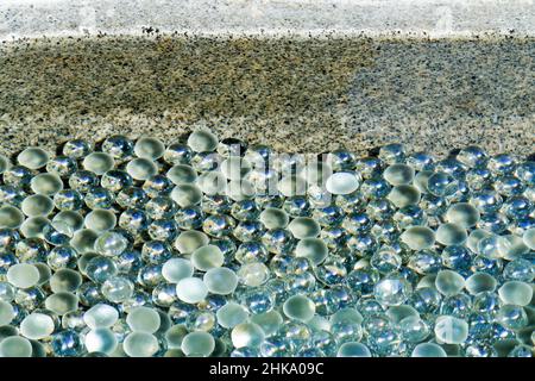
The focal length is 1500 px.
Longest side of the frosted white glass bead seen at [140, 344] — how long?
17 millimeters

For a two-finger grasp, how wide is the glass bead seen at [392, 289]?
19 millimeters

